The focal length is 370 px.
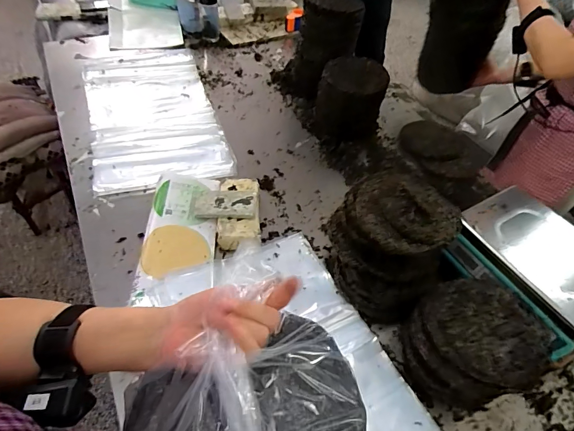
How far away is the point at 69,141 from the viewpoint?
113.4cm

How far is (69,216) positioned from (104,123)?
87.3 cm

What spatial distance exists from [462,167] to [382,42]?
1.166m

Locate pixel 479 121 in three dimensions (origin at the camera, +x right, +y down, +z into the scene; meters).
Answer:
(1.013, -0.495, 1.956)

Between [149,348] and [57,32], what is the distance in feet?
5.963

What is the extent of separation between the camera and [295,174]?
3.750 feet

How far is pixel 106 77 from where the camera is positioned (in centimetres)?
135.6

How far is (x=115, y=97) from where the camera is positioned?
51.61 inches

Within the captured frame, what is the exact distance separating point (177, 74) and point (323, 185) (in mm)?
763

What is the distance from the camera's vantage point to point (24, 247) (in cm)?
165.4

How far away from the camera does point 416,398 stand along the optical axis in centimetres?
75.0

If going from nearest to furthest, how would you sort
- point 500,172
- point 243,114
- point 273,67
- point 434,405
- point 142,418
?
point 142,418 < point 434,405 < point 500,172 < point 243,114 < point 273,67

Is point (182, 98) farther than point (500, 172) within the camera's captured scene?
Yes

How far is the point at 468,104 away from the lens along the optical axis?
240.0 cm

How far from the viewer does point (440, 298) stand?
0.702 metres

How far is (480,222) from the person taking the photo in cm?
84.6

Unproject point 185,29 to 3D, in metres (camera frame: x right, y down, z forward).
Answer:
(-0.463, -0.850, 1.700)

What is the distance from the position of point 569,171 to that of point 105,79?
1.542 meters

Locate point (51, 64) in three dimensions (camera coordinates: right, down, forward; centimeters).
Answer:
(-89.8, -57.7, 141.9)

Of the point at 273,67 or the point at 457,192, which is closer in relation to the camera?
the point at 457,192

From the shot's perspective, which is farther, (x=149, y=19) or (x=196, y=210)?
(x=149, y=19)

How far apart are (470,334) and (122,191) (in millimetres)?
910

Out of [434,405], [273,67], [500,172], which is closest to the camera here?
[434,405]
